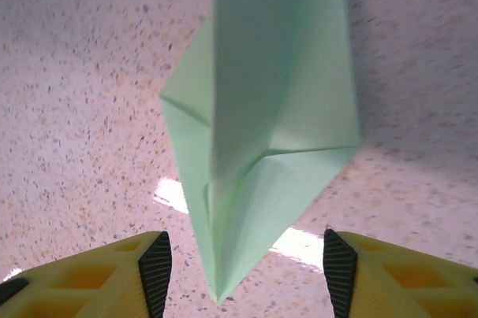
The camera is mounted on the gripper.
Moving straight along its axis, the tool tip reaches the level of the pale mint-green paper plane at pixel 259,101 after nine centimetres.
